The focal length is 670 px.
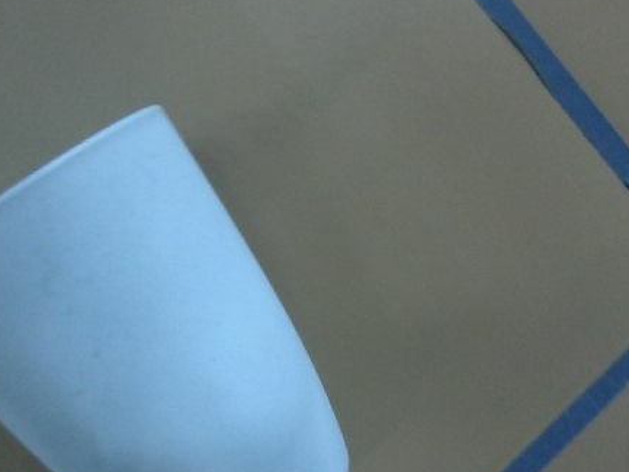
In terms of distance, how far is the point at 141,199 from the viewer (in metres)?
0.145

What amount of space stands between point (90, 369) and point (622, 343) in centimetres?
18.5

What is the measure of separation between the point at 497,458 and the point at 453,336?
0.045 metres

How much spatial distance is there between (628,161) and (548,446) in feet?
0.336

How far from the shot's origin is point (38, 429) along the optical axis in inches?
5.82

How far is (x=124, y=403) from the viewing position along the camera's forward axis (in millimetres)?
146

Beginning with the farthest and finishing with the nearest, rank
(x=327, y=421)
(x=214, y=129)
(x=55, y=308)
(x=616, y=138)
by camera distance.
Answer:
(x=616, y=138)
(x=214, y=129)
(x=327, y=421)
(x=55, y=308)

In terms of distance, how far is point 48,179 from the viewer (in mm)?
134

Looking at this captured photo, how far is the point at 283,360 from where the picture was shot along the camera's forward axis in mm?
171

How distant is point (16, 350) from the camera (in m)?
0.139

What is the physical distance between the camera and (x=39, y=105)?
0.660 ft

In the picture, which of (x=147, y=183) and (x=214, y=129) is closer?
(x=147, y=183)

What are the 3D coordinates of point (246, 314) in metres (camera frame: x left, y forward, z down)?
(0.017, 0.162, 0.019)

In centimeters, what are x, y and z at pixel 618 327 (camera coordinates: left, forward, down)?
(-10.5, 24.2, 3.2)

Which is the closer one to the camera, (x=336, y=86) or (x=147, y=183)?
(x=147, y=183)

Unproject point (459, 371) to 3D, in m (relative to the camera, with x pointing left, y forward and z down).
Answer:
(-0.048, 0.229, 0.045)

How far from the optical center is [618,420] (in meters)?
0.242

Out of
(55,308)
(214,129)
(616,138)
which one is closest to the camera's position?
(55,308)

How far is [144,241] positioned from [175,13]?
9.7cm

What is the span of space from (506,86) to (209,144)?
4.02 inches

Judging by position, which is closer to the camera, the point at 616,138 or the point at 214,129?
the point at 214,129

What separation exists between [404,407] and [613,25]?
150 millimetres

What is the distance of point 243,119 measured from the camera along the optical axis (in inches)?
8.45
